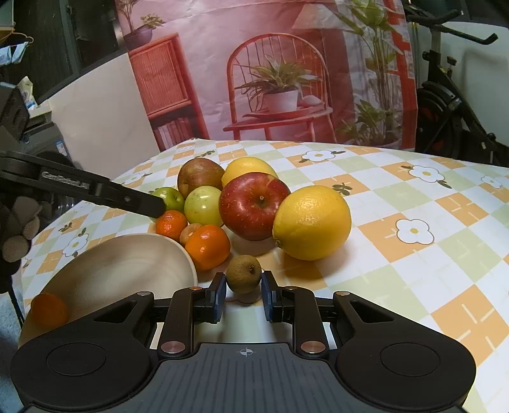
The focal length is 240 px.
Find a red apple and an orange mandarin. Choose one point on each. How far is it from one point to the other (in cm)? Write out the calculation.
Red apple: pixel (254, 205), depth ≈ 19.8 cm
Orange mandarin: pixel (207, 247), depth ≈ 18.8 cm
Gap across the image ≈ 5.0 cm
Depth gap = 19.8 − 18.8 = 1.0 cm
Straight-line distance = √(gap across the image² + depth gap²) = √(5.0² + 1.0²) = 5.1 cm
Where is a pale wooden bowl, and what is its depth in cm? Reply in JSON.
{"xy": [127, 270], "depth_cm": 21.5}
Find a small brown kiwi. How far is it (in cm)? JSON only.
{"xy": [244, 273], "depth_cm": 13.9}
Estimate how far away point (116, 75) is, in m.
0.932
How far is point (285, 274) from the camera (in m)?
0.181
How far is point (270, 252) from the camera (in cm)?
20.8
